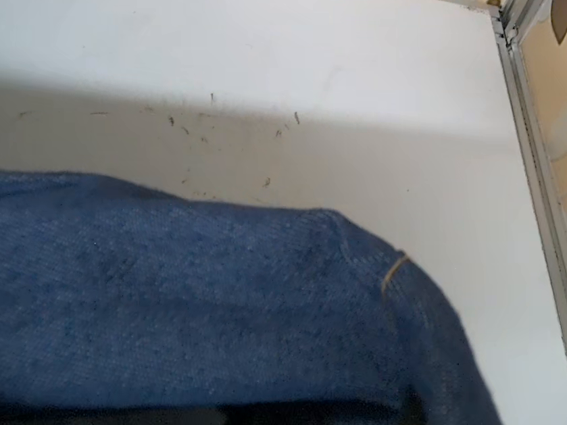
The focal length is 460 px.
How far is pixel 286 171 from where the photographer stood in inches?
15.54

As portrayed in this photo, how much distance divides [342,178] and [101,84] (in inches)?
8.09

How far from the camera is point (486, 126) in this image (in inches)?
16.74

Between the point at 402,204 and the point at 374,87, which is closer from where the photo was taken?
the point at 402,204

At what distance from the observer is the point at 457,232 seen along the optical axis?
373 millimetres

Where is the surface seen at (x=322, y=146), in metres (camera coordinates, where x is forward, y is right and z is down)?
(0.407, 0.035, -0.054)

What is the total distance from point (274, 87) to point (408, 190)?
0.153m

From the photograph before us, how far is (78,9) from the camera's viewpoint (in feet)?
1.503

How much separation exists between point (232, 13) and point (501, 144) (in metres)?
0.296

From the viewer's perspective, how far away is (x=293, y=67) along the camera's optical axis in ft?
1.458

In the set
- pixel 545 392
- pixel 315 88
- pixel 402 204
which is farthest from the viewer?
pixel 315 88

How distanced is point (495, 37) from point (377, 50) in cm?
17.0

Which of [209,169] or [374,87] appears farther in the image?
[374,87]

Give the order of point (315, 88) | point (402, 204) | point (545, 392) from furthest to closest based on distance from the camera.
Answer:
point (315, 88), point (402, 204), point (545, 392)

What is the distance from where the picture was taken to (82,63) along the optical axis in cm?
43.3

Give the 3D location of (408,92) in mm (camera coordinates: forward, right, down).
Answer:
(439, 123, -113)

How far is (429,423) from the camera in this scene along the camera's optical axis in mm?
80

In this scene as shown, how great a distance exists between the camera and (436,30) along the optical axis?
0.482 metres

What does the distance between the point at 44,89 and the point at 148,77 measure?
0.069 m

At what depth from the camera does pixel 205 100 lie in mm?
423

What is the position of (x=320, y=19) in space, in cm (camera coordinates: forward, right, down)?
(47.5, 3.7, -19.1)

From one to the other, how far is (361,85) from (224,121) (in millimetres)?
130

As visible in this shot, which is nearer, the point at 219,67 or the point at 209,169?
the point at 209,169
